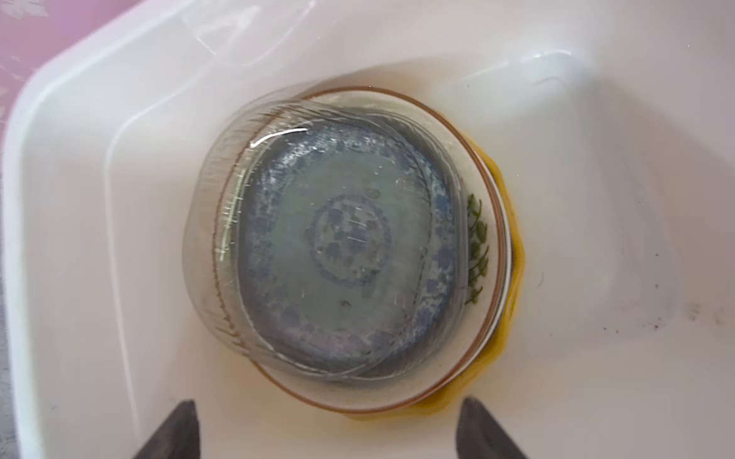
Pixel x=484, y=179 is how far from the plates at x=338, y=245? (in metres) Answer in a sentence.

The distance of the plates at x=338, y=245 from pixel x=484, y=179 is about 0.097 m.

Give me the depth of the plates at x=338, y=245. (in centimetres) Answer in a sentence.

In camera coordinates, the plates at x=338, y=245 has a depth of 27.6 cm.

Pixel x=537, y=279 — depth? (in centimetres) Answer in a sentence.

The distance from the camera to pixel x=537, y=279 is 29.5 cm.

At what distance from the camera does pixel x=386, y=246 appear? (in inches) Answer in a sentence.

Pixel x=386, y=246 is at a depth of 10.6 in.

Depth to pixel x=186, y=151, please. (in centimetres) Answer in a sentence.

In this image, the depth of pixel x=186, y=151 is roughly 26.8 cm.

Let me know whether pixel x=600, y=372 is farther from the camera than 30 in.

No

